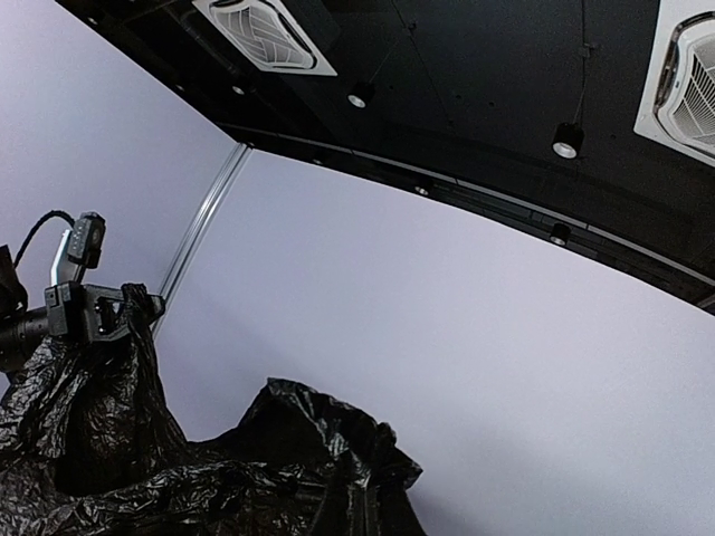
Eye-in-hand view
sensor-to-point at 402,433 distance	0.531 metres.
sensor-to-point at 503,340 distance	0.507 metres.
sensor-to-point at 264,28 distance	2.286 metres.
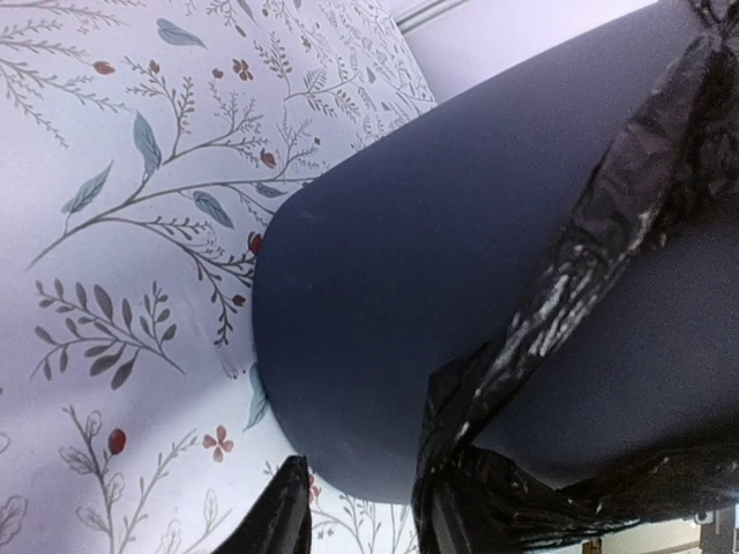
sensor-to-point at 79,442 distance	0.084 metres.
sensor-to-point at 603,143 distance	0.077 metres.
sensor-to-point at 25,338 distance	0.080 metres.
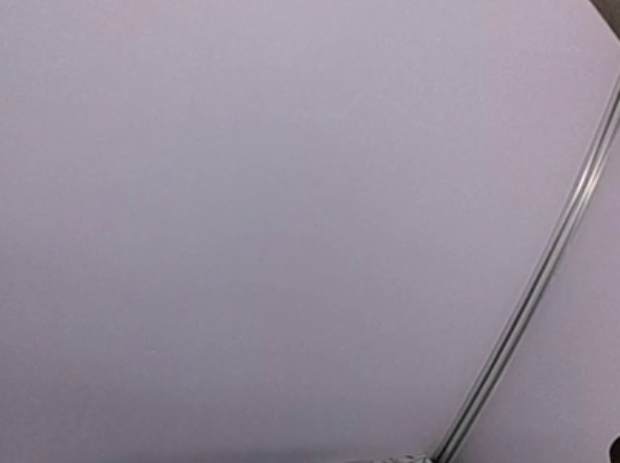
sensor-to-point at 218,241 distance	0.616 metres.
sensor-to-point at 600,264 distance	0.883 metres.
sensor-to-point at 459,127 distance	0.728 metres.
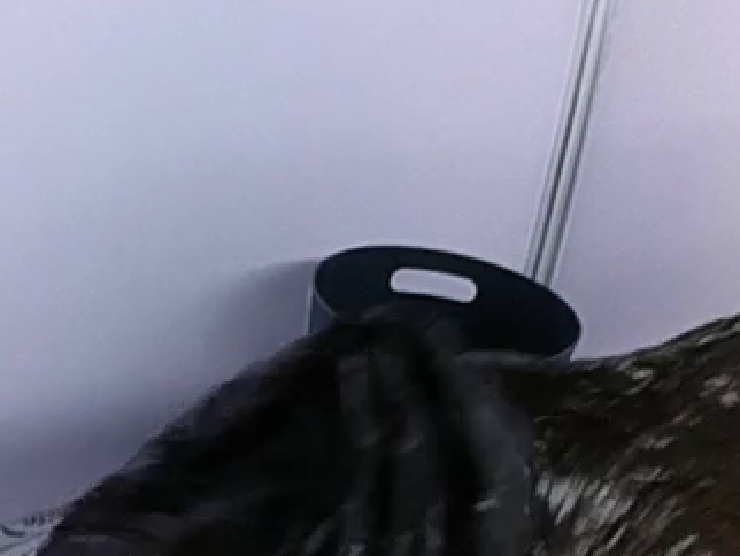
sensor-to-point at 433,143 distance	0.844 metres.
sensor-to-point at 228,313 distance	0.752 metres.
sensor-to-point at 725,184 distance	0.850 metres.
